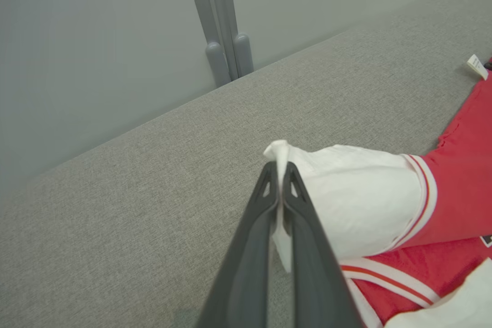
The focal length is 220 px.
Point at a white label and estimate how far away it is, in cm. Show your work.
Position in the image: (474, 64)
Edge pixels: (470, 58), (487, 75)
Apparent size = sqrt((487 - 470)^2 + (75 - 58)^2) = 24 px
True size ≈ 3.1 cm
Distance = focal length * true size / apparent size = 220 * 3.1 / 24 = 28.4 cm
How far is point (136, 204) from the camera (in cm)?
20.3
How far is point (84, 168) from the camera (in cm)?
23.3
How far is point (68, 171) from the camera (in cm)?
23.4
